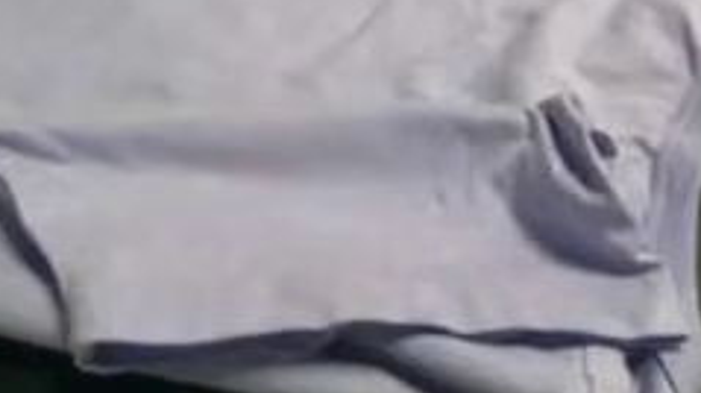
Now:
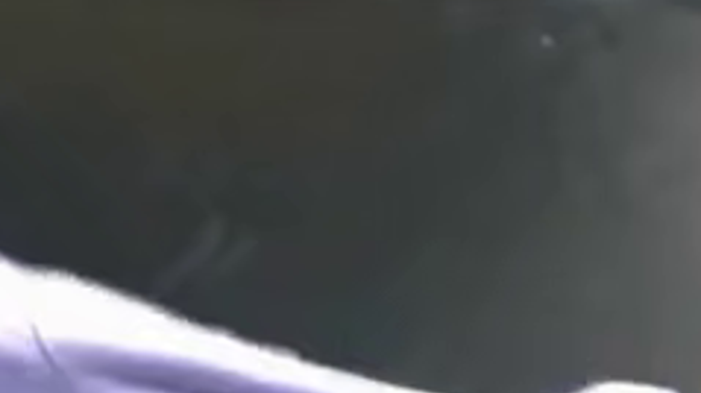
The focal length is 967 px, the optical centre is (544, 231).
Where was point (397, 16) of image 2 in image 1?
out of view
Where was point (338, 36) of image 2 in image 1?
out of view
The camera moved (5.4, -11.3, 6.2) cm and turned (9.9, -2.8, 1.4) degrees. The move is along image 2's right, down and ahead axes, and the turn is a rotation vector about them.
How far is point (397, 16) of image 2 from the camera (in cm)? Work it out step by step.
Same point in image 1: out of view, so can't triangulate
Depth ≈ 55.6 cm
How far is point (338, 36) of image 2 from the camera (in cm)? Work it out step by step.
Same point in image 1: out of view, so can't triangulate
Depth ≈ 53.8 cm
